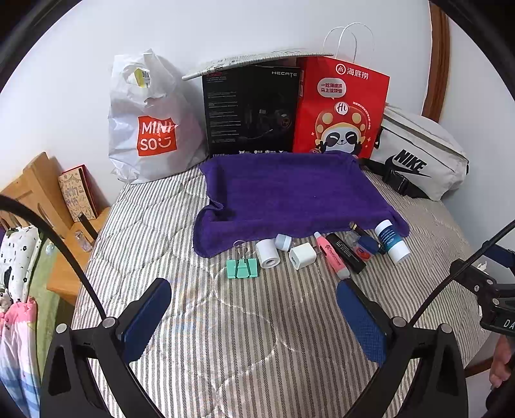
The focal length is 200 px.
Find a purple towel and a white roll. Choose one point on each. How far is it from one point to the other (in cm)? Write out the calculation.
Purple towel: pixel (261, 196), depth ≈ 37.3 cm
White roll: pixel (265, 249), depth ≈ 26.8 cm
Offset in the image plane ≈ 8.6 cm
Depth offset = 37.3 − 26.8 = 10.5 cm
Straight-line distance = √(offset in the image plane² + depth offset²) = √(8.6² + 10.5²) = 13.6 cm
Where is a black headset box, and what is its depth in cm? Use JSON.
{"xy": [251, 102], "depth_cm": 37.3}
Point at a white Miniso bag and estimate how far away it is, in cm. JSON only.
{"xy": [156, 135], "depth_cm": 32.6}
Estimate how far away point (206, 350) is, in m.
0.193
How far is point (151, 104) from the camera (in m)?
0.262
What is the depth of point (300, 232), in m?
0.302
